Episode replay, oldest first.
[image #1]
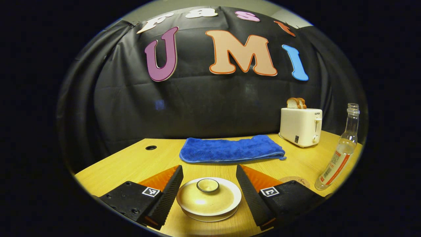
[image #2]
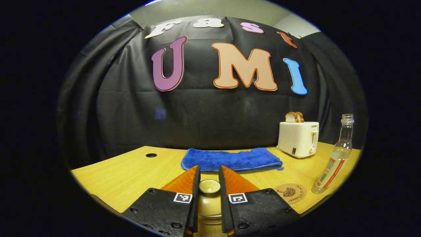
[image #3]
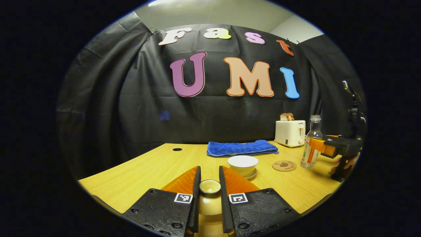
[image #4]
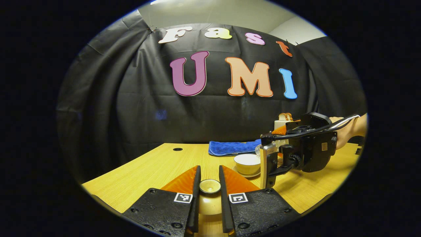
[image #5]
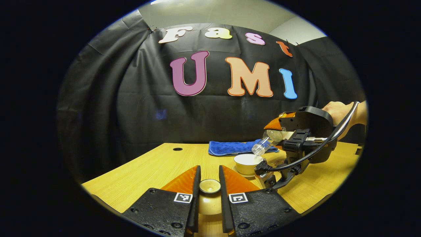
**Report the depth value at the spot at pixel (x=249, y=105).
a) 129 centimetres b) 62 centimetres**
b

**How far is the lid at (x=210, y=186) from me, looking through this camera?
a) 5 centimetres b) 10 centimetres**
b

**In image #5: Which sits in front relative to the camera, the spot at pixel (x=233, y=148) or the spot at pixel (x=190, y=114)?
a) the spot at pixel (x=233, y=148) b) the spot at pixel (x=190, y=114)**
a

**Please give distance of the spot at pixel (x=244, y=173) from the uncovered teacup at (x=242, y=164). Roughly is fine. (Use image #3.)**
3 centimetres

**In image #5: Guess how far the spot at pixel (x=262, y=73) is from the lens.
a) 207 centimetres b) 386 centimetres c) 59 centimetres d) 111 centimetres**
c

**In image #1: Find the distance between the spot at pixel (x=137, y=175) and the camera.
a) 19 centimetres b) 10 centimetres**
a

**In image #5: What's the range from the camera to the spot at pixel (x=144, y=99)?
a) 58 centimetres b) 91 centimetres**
a

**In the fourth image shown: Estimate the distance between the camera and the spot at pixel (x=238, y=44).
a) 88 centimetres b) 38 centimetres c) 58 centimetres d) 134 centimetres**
c

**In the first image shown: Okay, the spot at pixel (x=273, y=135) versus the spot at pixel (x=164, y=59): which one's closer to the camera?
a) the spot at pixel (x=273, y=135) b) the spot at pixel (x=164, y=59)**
b

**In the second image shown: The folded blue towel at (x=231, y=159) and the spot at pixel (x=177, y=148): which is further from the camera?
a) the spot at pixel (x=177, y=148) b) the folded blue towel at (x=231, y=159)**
a

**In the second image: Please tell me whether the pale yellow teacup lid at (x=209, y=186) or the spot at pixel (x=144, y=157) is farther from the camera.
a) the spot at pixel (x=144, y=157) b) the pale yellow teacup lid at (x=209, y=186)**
a

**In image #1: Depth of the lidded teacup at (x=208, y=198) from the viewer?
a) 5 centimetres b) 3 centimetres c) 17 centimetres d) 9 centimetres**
d

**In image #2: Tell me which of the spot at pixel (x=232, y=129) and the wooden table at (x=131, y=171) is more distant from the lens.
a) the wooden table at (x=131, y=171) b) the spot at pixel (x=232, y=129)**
b

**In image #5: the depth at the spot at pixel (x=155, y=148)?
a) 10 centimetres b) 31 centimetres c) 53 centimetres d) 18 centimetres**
c

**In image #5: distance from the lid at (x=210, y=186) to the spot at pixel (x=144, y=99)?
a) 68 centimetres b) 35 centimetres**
a

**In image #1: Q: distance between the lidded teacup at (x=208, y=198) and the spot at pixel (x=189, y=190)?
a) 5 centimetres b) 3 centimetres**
b

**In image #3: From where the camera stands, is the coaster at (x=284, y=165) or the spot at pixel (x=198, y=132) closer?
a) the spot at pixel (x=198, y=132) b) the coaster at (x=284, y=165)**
b

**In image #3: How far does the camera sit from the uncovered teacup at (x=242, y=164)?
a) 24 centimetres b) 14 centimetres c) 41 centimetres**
a

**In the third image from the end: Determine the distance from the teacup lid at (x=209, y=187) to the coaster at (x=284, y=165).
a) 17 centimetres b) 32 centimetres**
b

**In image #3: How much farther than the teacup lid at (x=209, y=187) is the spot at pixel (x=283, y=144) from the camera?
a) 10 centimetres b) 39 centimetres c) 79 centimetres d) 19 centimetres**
b

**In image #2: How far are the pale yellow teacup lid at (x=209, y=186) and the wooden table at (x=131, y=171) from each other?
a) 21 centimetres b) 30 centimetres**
b

